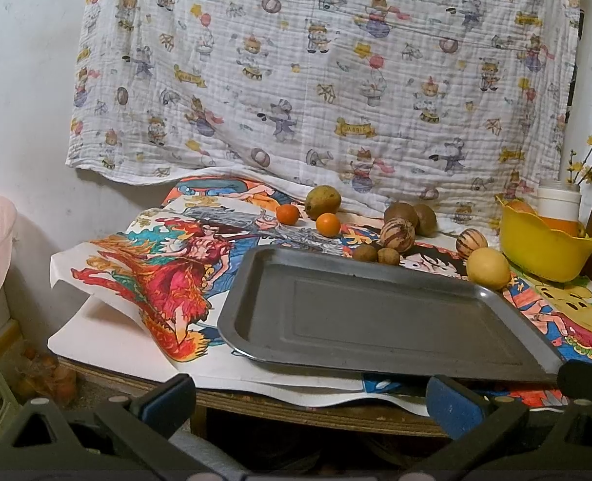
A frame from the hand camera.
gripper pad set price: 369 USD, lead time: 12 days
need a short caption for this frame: Metal tray and fruit on a table
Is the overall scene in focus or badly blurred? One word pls Focused
Next: the point at (x=251, y=331) or the point at (x=504, y=126), which is closer to the camera? The point at (x=251, y=331)
I want to know how far the table located at (x=308, y=417) is from the point at (x=504, y=126). Measure in millimeters. Roughly 629 millimetres
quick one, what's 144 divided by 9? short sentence 144 divided by 9 is 16.
How much further from the lens than the table located at (x=308, y=417) is the point at (x=298, y=106)? Measure in millimeters. Roughly 389 millimetres
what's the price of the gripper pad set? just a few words 369 USD
Which is the more distant of the point at (x=391, y=375) and the point at (x=414, y=105)? The point at (x=414, y=105)
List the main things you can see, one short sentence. There's a grey tray, assorted round fruit, a yellow bowl, a colourful printed table cover, a patterned cloth hanging behind and two gripper jaws.
